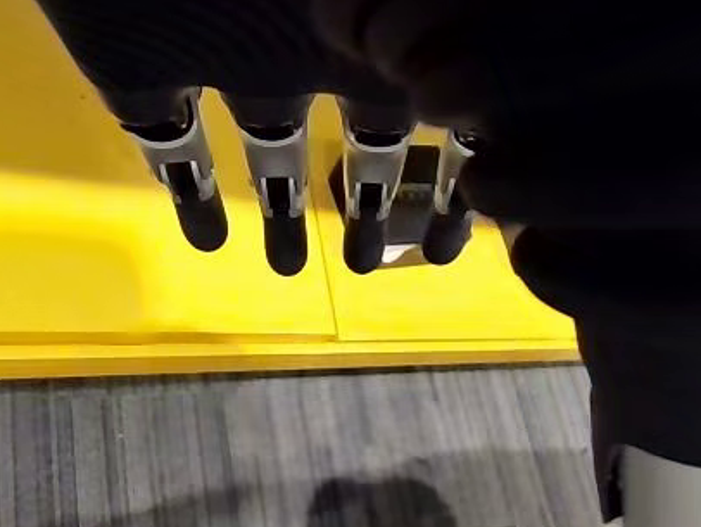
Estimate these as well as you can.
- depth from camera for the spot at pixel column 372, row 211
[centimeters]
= 18.1
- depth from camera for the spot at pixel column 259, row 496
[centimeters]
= 55.4
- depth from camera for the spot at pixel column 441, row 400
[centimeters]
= 69.4
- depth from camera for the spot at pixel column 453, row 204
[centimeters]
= 15.9
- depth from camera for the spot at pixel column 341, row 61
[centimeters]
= 8.8
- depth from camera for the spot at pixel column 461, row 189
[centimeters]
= 7.3
